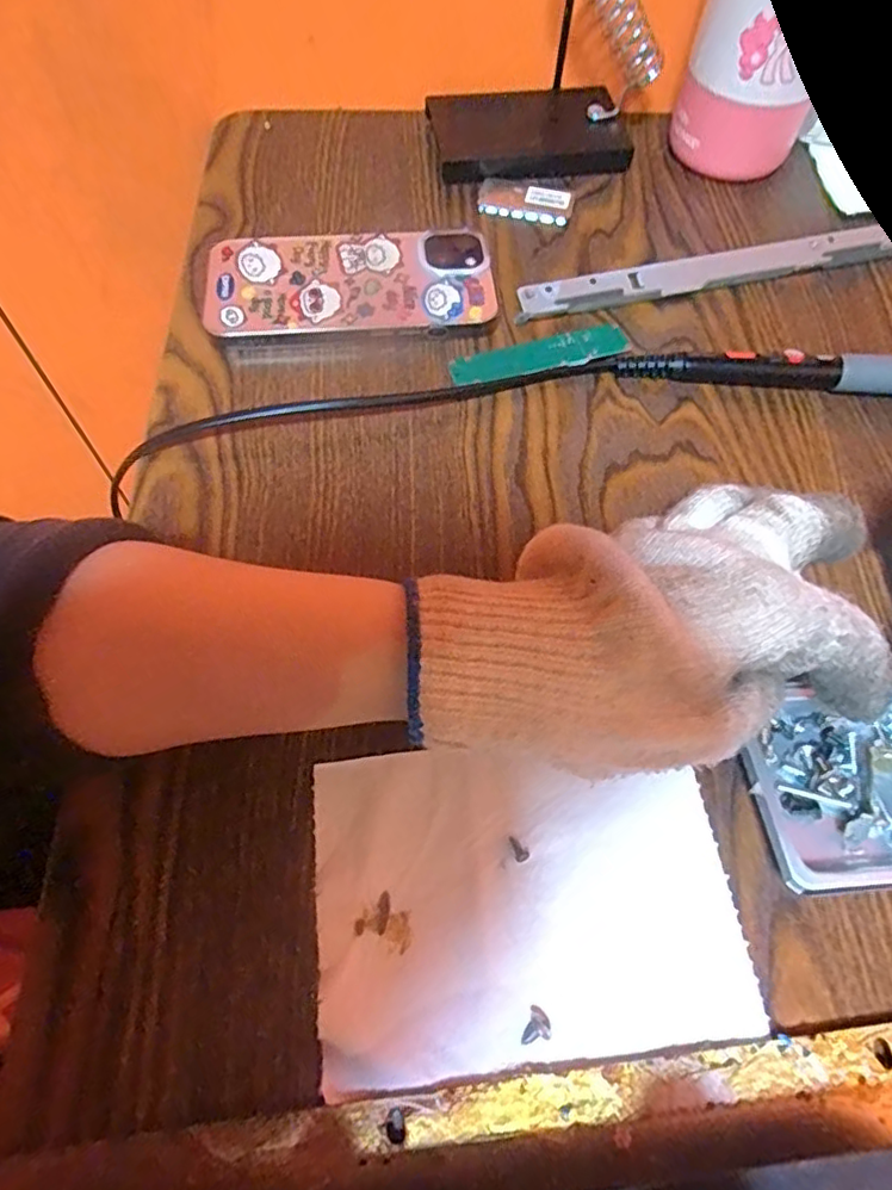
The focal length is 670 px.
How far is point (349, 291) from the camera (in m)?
0.330
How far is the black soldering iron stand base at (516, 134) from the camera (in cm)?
40.4
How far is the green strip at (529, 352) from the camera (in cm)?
32.1
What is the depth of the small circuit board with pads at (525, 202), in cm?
38.2
